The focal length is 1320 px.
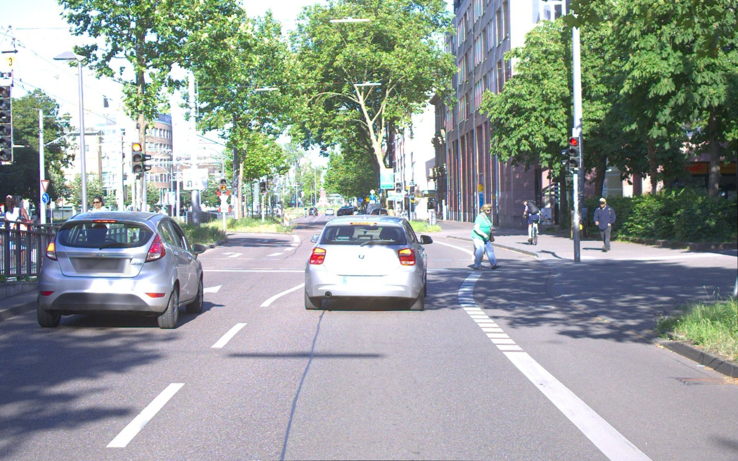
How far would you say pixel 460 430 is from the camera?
9.15m

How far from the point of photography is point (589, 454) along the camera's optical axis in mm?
8212

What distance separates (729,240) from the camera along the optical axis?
3826 centimetres

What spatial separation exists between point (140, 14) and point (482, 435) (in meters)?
30.2

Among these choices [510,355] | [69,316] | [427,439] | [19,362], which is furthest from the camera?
[69,316]

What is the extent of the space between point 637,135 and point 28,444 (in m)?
43.3

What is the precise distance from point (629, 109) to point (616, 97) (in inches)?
42.4

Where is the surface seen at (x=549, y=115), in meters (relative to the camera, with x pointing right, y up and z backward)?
(7.64, 4.59, -55.09)

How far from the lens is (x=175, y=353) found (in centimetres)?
1378

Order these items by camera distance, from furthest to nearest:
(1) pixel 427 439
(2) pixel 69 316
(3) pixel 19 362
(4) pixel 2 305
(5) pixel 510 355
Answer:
(4) pixel 2 305
(2) pixel 69 316
(5) pixel 510 355
(3) pixel 19 362
(1) pixel 427 439

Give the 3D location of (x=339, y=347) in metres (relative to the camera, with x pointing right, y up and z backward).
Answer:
(-0.29, -1.33, -14.49)

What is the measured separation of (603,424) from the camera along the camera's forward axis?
370 inches

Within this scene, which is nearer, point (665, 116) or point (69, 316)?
point (69, 316)

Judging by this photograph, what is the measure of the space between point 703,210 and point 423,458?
107ft

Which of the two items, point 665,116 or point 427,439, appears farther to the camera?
point 665,116

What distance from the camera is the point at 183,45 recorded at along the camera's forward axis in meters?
39.6

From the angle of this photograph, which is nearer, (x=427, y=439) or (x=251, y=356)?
(x=427, y=439)

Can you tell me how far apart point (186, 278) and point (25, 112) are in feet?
43.4

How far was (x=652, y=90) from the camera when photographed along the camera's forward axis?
4047 cm

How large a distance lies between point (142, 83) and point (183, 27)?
152 inches

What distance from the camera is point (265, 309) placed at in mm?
19617

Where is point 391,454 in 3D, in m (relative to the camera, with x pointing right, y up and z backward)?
(0.16, -1.43, -8.26)

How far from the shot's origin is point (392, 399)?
34.6ft
